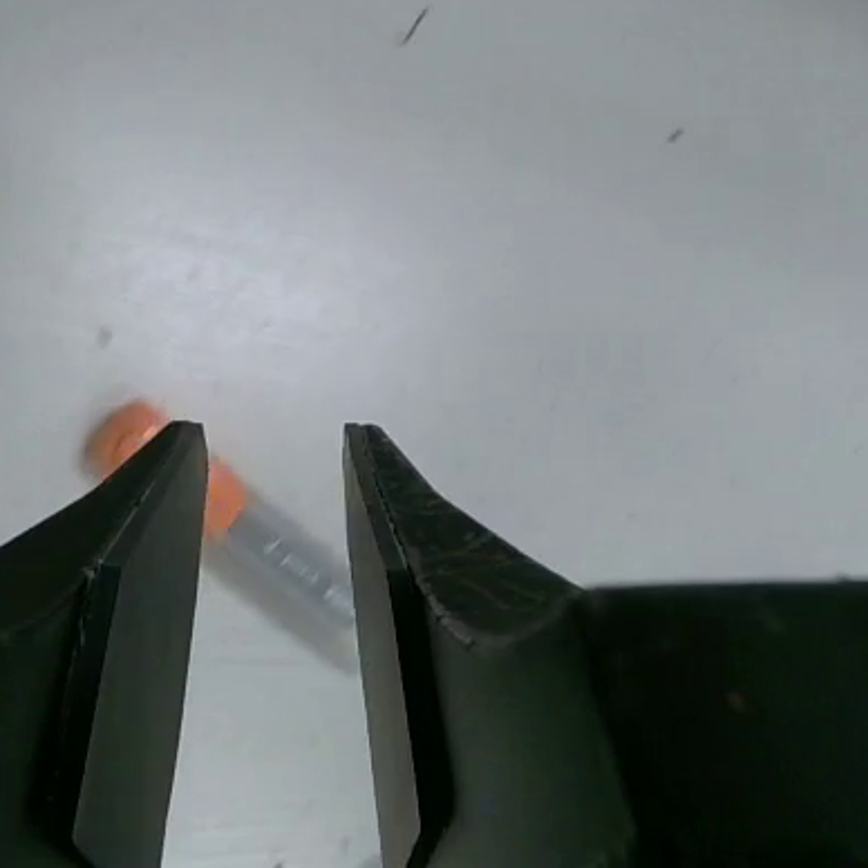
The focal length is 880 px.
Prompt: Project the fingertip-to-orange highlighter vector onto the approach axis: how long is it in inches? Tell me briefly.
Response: About 1.7 inches, forward only.

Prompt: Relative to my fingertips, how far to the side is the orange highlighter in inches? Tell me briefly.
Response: Probably 0.3 inches left.

